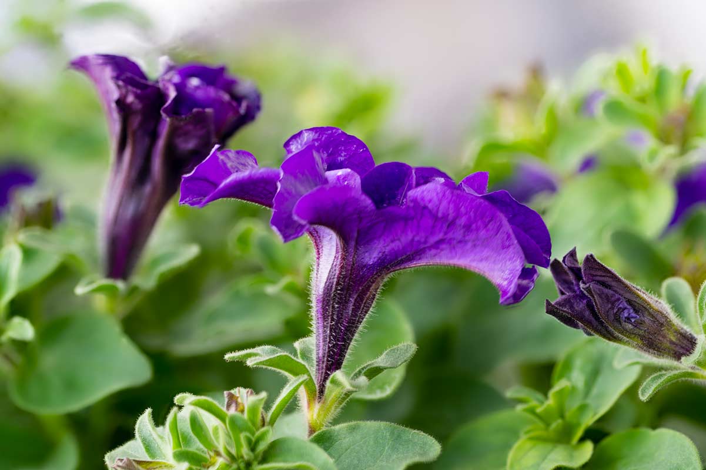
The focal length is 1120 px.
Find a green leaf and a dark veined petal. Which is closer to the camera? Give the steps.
Green leaf: pixel (77, 368), depth ≈ 23.3 cm
Dark veined petal: pixel (229, 180), depth ≈ 17.4 cm
Compare the depths: 17.4 < 23.3
Closer: dark veined petal
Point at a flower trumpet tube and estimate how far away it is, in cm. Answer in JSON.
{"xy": [376, 225], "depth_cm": 18.3}
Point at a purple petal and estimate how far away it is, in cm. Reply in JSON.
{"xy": [210, 97], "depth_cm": 21.5}
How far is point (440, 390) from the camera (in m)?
0.25
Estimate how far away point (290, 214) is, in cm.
17.7
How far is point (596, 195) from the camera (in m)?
0.26
